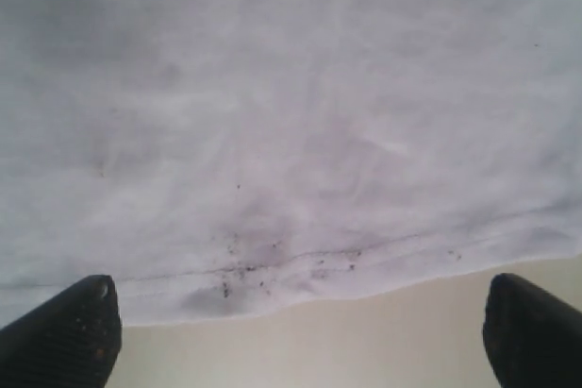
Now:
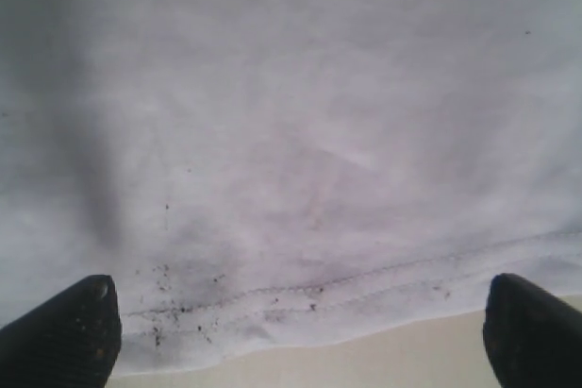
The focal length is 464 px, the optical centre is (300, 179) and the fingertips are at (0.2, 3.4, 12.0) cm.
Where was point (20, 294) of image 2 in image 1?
[117, 256]
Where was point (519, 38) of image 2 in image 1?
[528, 49]
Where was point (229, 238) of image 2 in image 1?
[286, 212]
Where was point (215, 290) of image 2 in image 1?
[274, 253]
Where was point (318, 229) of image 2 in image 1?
[358, 205]
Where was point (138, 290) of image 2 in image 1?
[212, 253]
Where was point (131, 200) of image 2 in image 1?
[209, 181]
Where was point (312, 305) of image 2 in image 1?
[351, 266]
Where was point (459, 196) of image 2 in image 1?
[472, 178]
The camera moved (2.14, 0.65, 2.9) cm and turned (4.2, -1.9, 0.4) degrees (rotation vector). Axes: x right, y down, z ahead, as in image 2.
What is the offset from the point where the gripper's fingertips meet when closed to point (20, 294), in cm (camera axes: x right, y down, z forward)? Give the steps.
In image 1: (117, 256)
Lens distortion: small
Without the rotation = (117, 256) rotated by (-4.2, 1.9, -0.4) degrees = (133, 291)
Shift in x = 133 - 20 = 113 px
Pixels from centre = 133 - 300 = -167 px
Depth = (focal length * move right - pixels from centre * move ahead) / shift = (464 * 2.14 - (-167) * 2.9) / 113 = (992.96 - (-484.3)) / 113 = 1477.26 / 113 = 13.1 cm
Right of the camera = (x - centre x) * depth / focal length = (20 - 300) * 13.1 / 464 = -7.9 cm
Down from the camera = (y - centre y) * depth / focal length = (294 - 179) * 13.1 / 464 = 3.2 cm
Offset = (right, down, depth) - fingertips = (-7.9, 3.2, 13.1) - (0.2, 3.4, 12.0) = (-8.1, -0.2, 1.1) cm
Would closing now pinch that exact spot? no
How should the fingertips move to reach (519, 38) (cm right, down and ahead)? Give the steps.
In image 1: (528, 49)
Lens distortion: small
Without the rotation = (528, 49) rotated by (-4.2, 1.9, -0.4) degrees = (542, 82)
Shift in y = 82 - 38 = 44 px
Pixels from centre = 82 - 179 = -97 px
Depth = (focal length * move down - pixels from centre * move ahead) / shift = (464 * 0.65 - (-97) * 2.9) / 44 = (301.6 - (-281.3)) / 44 = 582.9 / 44 = 13.2 cm
Right of the camera = (x - centre x) * depth / focal length = (519 - 300) * 13.2 / 464 = 6.2 cm
Down from the camera = (y - centre y) * depth / focal length = (38 - 179) * 13.2 / 464 = -4.0 cm
Offset = (right, down, depth) - fingertips = (6.2, -4.0, 13.2) - (0.2, 3.4, 12.0) = (6.0, -7.4, 1.2) cm
Would closing now pinch that exact spot? no
